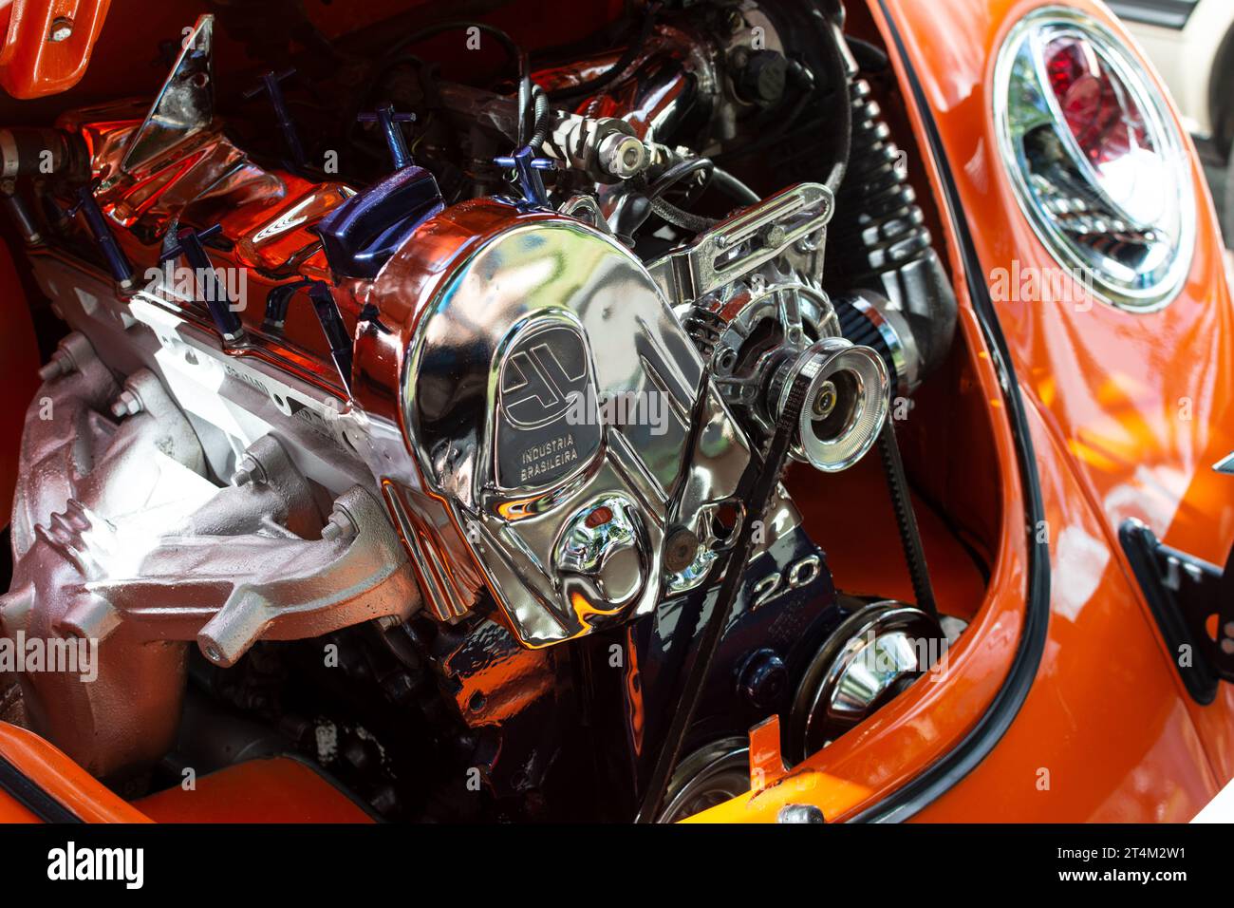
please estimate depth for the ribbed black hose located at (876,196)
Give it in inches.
46.5 inches
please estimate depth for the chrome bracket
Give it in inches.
39.9 inches
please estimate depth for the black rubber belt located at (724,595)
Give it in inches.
39.3 inches
